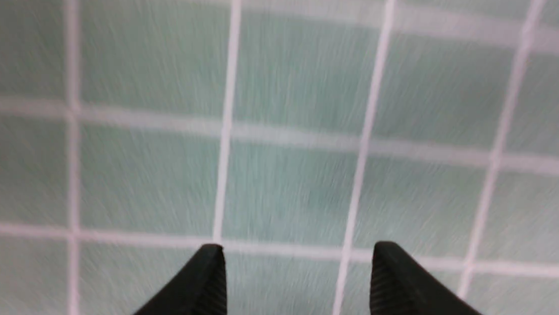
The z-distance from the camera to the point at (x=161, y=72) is 13.3 centimeters.
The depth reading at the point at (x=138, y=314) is 8.3 centimeters.
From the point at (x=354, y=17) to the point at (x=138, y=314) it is 9.7 centimeters.
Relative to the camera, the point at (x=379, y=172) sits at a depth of 14.9 centimeters.
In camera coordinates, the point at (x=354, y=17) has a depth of 13.3 centimeters.
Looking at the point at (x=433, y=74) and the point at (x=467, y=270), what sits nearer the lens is the point at (x=433, y=74).
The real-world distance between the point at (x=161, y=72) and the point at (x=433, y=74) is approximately 8.2 centimeters.
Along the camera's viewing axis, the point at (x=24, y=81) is 13.0 centimeters out.
